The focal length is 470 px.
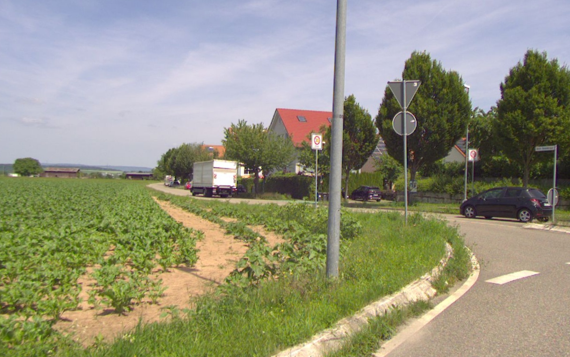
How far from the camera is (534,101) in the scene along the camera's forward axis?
78.1ft

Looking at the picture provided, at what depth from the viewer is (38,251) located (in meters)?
9.44

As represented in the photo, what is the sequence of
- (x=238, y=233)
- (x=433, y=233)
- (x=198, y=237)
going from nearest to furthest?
(x=433, y=233) < (x=198, y=237) < (x=238, y=233)

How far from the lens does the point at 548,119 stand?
23.3m

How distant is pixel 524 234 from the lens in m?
13.5

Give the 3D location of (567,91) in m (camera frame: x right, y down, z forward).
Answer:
(14.25, -4.23, 23.84)

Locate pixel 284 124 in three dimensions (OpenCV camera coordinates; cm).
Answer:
(-12, -681, 6088)

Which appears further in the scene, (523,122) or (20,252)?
(523,122)

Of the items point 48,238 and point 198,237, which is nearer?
point 48,238

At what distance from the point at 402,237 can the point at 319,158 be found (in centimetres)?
3895

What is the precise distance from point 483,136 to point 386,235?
27.8 metres

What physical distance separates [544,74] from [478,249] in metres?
18.2

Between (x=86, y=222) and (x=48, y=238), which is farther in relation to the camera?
(x=86, y=222)

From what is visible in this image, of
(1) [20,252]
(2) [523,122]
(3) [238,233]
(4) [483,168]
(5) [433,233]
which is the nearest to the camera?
(1) [20,252]

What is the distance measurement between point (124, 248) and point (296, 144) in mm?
40157

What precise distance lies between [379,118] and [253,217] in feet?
46.4

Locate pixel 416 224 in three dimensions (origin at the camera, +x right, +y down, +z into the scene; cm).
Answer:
(325, 108, 1168)

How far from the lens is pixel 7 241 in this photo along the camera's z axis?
10.1m

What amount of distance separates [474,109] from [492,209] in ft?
50.8

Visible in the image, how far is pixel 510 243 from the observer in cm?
1112

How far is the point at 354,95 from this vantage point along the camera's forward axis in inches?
1453

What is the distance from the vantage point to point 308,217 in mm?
19121

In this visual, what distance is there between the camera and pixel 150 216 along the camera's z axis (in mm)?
17755
